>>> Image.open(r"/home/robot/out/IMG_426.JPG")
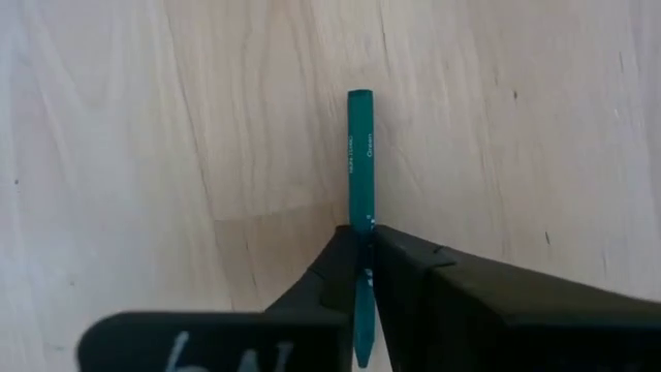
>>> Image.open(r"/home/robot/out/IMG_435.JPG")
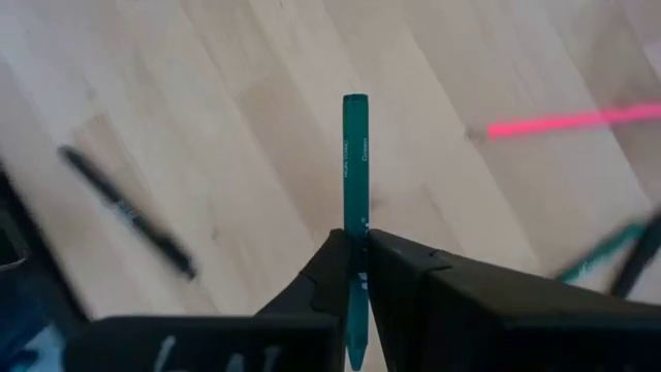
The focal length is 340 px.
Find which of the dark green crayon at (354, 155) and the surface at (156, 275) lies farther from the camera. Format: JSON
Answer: {"value": "surface at (156, 275)"}
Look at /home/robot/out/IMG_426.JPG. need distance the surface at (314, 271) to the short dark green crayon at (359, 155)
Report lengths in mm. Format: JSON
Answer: {"value_mm": 36}
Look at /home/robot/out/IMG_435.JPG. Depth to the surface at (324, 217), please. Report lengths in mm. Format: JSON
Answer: {"value_mm": 261}
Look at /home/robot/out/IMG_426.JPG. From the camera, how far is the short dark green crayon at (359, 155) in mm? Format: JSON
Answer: {"value_mm": 94}
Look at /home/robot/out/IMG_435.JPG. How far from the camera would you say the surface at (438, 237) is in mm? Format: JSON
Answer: {"value_mm": 259}
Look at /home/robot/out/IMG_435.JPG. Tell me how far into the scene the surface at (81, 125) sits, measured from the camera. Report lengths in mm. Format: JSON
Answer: {"value_mm": 264}
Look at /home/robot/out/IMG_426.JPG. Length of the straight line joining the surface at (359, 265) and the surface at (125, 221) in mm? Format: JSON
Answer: {"value_mm": 71}
